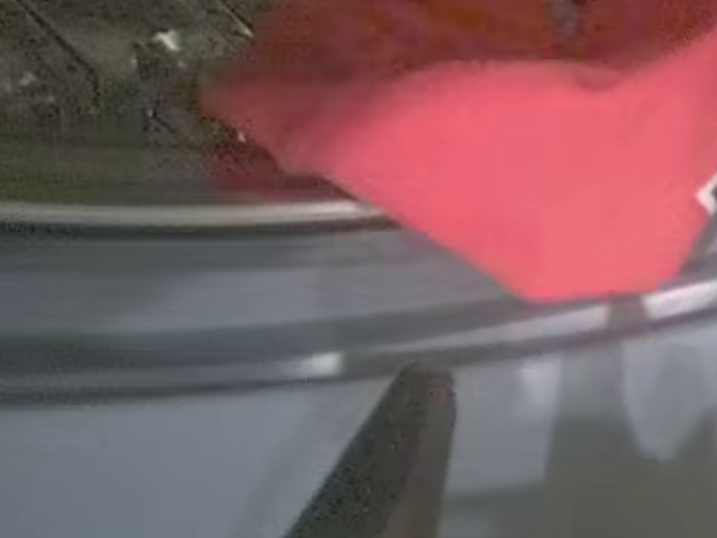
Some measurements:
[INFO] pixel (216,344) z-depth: 19.2 cm.
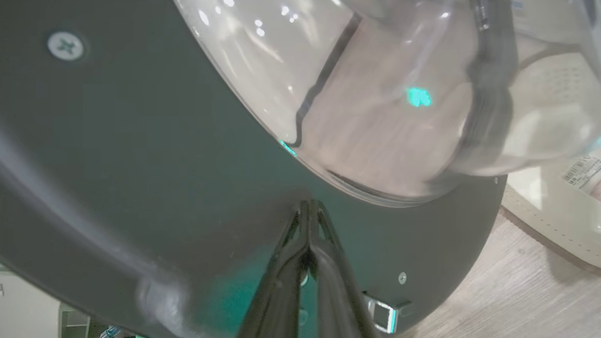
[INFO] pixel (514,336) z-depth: 39.5 cm.
